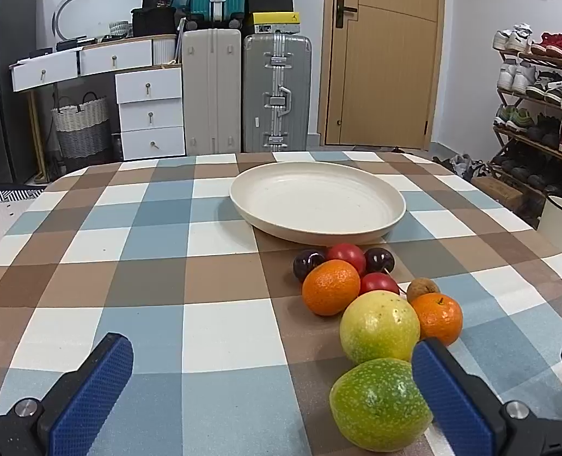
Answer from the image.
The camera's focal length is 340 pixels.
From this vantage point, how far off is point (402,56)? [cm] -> It's roughly 202.7 cm from the lens.
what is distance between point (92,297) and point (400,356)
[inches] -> Close to 9.0 in.
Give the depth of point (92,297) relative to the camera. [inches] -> Depth: 9.3 in.
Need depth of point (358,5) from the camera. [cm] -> 181.1 cm, roughly.
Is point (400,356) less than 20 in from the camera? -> Yes
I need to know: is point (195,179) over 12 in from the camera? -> Yes
